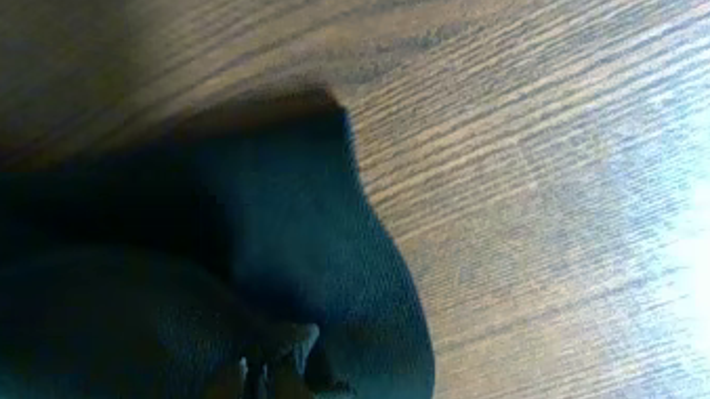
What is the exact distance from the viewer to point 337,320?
0.188 metres

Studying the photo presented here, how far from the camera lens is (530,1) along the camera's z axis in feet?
0.518

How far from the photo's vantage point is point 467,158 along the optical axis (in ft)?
0.565

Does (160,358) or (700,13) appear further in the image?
(160,358)

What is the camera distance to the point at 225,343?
17.7 centimetres

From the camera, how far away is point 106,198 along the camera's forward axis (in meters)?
0.185

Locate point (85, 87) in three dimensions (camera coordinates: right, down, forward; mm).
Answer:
(-74, -31, 177)

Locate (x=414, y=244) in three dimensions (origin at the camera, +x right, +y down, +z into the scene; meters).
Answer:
(0.015, 0.011, 0.181)

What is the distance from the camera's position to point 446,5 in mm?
160

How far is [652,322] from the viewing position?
0.595 ft

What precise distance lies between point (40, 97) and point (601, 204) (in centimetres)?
14.8

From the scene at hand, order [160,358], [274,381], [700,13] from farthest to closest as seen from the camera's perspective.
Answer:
[160,358] → [700,13] → [274,381]

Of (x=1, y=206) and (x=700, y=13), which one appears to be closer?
(x=700, y=13)

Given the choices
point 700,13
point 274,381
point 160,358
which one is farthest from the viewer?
point 160,358

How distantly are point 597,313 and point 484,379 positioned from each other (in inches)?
1.33

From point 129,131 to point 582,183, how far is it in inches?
4.57

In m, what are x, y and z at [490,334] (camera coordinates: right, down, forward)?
(0.034, 0.035, 0.188)

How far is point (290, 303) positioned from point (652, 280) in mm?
89

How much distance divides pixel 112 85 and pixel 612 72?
0.405ft

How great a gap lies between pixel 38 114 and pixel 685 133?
0.164m

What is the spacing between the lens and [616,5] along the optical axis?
0.513 feet

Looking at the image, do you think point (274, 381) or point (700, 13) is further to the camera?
point (700, 13)

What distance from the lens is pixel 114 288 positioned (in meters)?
0.182
